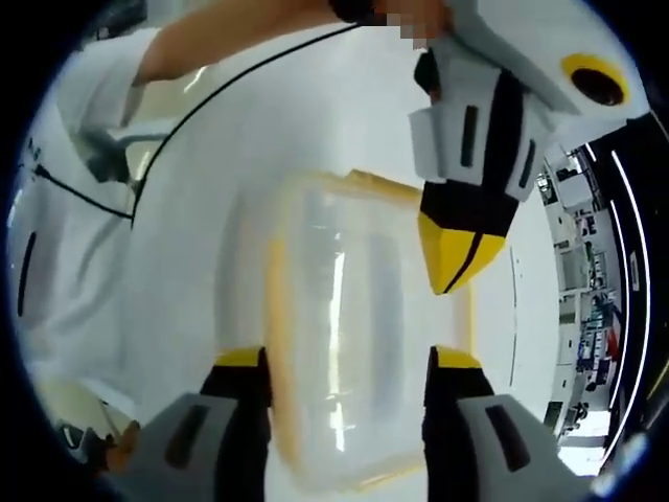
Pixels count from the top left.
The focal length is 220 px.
range to the spot at pixel 171,190 (inches):
5.2
range to the box near 355,335 (inches):
7.0
range to the spot at pixel 227,160 (inches):
6.2
range to the spot at pixel 202,177 (inches):
5.8
range to the spot at pixel 308,357 (inches):
6.2
range to the spot at pixel 413,365 (inches):
7.7
distance from the box near 355,335 to the spot at pixel 308,357 (inches):
1.7
farther from viewpoint the spot at pixel 471,321 vs the spot at pixel 362,405:
spot at pixel 471,321
